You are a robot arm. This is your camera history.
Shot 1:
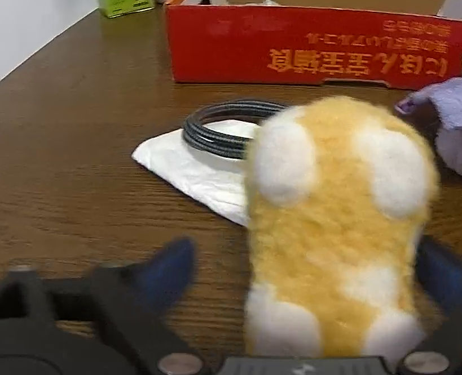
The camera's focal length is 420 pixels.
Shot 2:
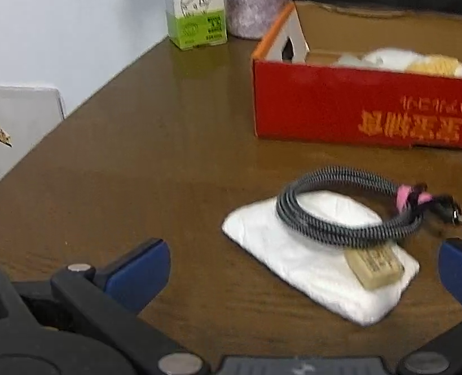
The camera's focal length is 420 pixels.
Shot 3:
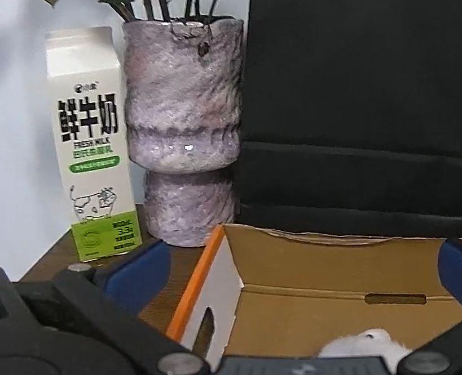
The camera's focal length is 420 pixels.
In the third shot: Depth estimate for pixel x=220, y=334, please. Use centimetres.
32.1 centimetres
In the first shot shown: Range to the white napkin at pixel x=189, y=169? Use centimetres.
25.0 centimetres
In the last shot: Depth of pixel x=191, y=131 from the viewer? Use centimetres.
40.2 centimetres
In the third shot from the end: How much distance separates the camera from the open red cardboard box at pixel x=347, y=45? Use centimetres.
32.5 centimetres
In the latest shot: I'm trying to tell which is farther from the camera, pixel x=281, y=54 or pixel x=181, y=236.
Pixel x=181, y=236
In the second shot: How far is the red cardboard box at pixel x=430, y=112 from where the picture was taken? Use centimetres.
30.5 centimetres
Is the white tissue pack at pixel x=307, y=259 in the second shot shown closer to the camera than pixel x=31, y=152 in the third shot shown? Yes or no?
Yes
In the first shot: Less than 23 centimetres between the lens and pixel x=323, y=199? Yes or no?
Yes
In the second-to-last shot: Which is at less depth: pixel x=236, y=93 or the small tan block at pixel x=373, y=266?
The small tan block at pixel x=373, y=266
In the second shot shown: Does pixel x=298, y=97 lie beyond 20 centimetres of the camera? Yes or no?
Yes
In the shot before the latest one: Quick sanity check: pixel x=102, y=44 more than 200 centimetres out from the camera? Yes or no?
No
